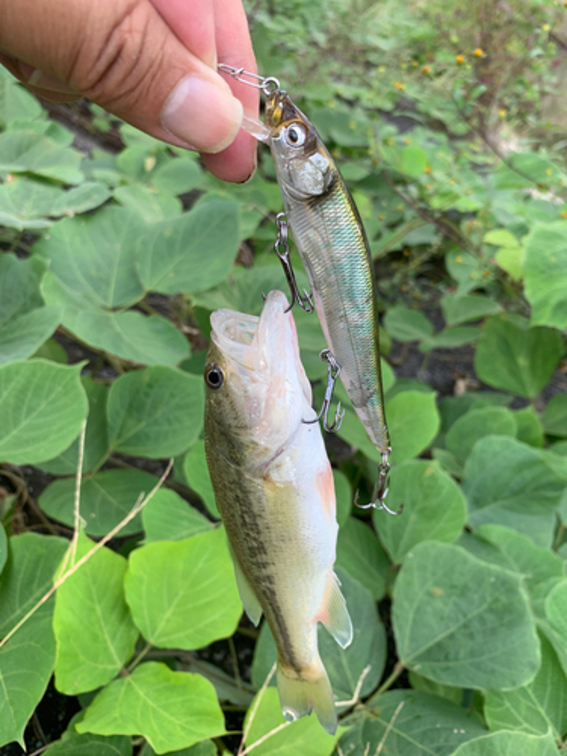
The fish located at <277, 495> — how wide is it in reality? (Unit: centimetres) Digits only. 3.4
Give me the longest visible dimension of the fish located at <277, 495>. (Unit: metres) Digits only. 0.127
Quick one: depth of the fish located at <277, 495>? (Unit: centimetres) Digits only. 20.2
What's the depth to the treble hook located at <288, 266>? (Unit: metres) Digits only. 0.182
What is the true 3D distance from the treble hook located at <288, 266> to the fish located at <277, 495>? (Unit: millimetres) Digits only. 68
